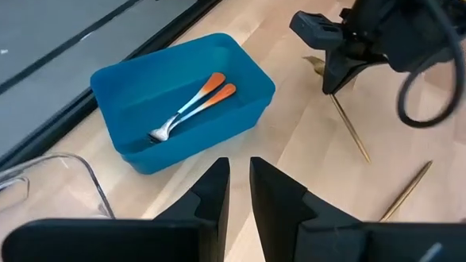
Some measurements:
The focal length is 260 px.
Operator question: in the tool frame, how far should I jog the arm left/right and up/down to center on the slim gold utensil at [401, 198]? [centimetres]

The gripper should go 20.2 centimetres right and 12.4 centimetres down.

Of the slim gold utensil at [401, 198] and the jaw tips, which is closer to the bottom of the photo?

The slim gold utensil at [401, 198] is nearer the bottom of the photo than the jaw tips.

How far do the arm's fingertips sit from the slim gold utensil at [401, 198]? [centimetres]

About 27.8 centimetres.

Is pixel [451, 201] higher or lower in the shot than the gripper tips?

In the shot, pixel [451, 201] appears lower than the gripper tips.

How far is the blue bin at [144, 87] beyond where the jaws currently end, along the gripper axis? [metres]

Around 0.250 metres forward.

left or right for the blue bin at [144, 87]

For the blue bin at [144, 87], it's left.

